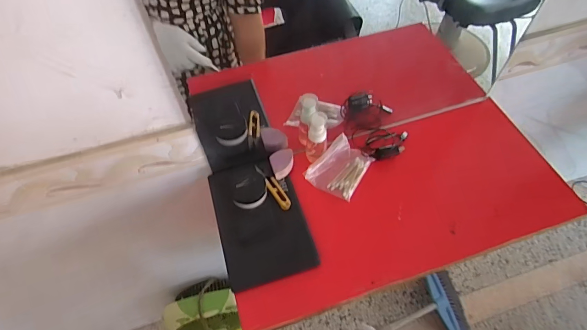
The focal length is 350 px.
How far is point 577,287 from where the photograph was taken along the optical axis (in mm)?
1264

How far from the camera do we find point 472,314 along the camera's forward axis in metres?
1.305

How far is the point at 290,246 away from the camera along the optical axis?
592 millimetres

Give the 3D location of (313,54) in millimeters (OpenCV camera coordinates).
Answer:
(46, -258, 815)

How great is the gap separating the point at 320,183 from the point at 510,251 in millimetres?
1126

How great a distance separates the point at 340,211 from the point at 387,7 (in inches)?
81.33

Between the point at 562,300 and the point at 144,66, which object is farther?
the point at 562,300

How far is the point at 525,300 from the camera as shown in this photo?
4.195ft

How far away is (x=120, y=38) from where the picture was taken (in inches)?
16.75

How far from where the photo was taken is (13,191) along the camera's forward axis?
55.8 centimetres

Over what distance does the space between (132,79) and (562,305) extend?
5.070ft

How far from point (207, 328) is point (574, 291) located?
129.2 centimetres

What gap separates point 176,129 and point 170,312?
28.04 inches

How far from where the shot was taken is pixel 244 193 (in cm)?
61.1

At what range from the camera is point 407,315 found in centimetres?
128.7

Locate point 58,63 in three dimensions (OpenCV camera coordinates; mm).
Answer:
(-286, -123, 426)

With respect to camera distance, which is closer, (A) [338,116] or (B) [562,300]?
(A) [338,116]

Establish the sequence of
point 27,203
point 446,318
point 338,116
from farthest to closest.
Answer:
point 446,318 > point 338,116 > point 27,203

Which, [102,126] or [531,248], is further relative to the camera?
[531,248]

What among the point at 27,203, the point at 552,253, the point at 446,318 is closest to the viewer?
the point at 27,203

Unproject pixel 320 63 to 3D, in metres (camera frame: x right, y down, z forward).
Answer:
(0.064, -0.240, 0.822)

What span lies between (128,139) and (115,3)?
0.223 metres

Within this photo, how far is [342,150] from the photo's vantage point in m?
0.685
